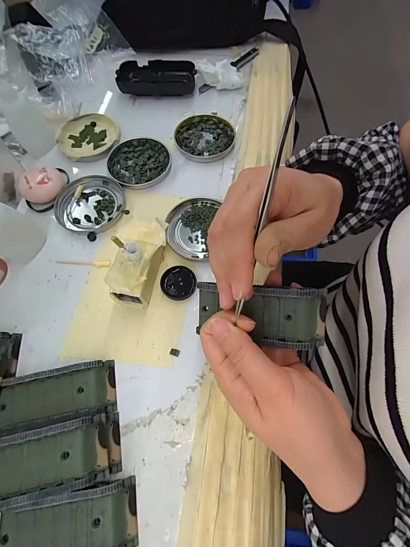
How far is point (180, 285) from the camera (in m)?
0.275
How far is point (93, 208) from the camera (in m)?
0.317
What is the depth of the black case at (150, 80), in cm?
39.7
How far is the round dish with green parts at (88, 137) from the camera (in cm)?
36.5
